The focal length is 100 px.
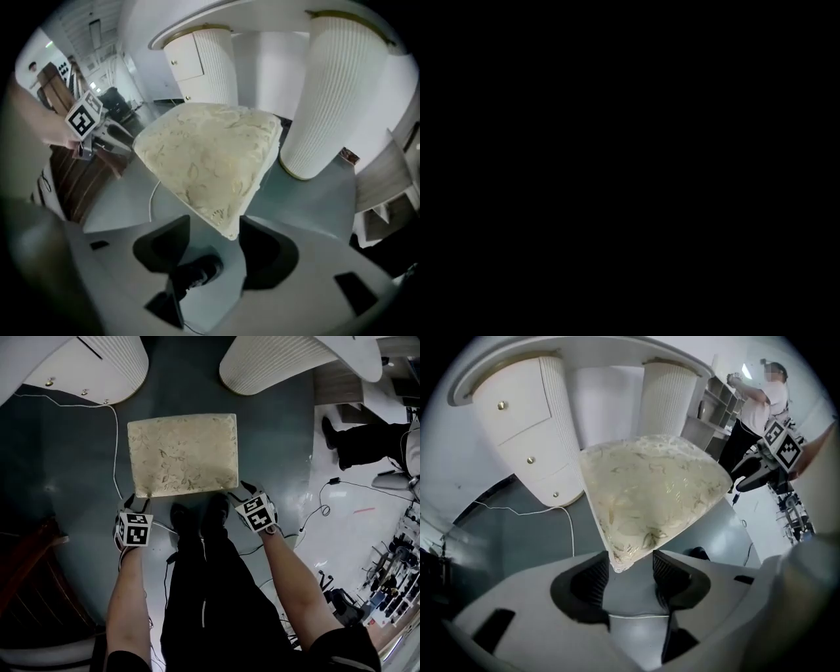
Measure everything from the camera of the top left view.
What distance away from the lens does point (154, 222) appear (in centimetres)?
7.3

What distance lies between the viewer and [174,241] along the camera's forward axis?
0.076m

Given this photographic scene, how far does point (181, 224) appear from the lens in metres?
0.084

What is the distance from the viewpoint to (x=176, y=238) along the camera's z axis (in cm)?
7.8

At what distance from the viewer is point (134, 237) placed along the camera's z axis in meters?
0.049

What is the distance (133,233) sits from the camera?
0.172 ft

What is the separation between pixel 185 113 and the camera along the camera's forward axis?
272 millimetres

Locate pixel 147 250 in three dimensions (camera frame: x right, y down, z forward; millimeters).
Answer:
(-38, 50, 42)

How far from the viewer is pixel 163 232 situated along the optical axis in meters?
0.062

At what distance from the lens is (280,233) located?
5.5 centimetres

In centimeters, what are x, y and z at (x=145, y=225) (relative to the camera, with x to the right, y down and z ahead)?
(-5.5, 4.9, 6.6)
